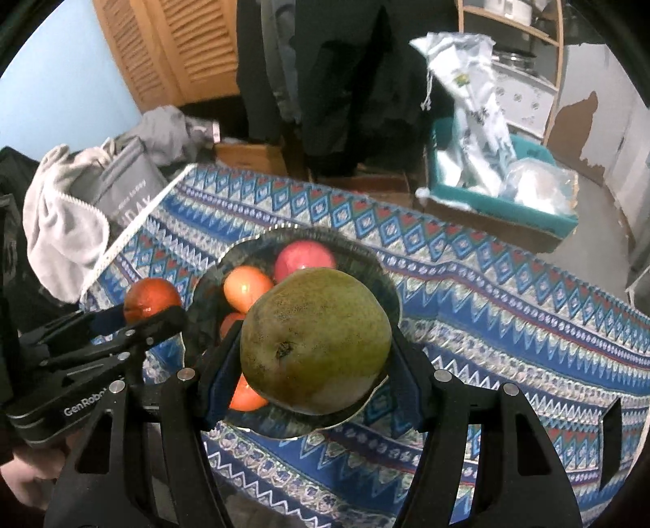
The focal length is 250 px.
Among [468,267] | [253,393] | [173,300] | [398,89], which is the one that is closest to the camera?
[173,300]

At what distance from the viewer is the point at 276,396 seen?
0.077 m

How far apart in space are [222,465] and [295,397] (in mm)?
222

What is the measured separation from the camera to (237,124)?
85.6 cm

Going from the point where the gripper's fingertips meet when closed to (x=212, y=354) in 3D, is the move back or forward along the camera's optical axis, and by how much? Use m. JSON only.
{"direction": "back", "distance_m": 0.045}

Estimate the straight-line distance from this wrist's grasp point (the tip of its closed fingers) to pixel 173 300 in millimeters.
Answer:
101

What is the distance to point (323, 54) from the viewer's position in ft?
1.100

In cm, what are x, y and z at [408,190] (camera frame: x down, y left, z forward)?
(-19.9, -25.9, 64.0)

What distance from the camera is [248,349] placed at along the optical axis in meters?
0.081

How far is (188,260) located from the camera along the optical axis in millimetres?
374

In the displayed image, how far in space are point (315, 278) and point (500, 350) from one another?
0.860ft

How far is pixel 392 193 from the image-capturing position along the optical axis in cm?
65.6

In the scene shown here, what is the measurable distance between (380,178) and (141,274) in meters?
0.657

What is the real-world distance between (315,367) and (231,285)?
8.91 inches

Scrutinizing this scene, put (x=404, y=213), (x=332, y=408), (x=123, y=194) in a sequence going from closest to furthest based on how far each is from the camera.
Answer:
(x=332, y=408), (x=404, y=213), (x=123, y=194)

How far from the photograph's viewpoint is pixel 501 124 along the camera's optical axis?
0.387m

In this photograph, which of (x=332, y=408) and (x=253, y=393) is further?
(x=253, y=393)

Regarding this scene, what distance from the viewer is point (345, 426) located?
0.211m

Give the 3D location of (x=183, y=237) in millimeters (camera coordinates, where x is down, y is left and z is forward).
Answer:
(-45, 231, 401)

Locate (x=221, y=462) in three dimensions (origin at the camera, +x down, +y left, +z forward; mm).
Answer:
(210, 98, 189)

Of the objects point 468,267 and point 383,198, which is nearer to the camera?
point 468,267

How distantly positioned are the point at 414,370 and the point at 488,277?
252 mm

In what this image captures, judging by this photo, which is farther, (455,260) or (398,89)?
(398,89)

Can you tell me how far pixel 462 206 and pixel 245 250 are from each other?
0.375 meters

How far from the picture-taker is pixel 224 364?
0.079 m

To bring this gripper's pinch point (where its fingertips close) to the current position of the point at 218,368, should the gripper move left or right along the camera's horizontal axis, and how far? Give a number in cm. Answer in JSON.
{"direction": "left", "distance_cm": 3.4}

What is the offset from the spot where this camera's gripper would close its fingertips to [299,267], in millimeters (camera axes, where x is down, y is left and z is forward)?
(-31, 17, 132)
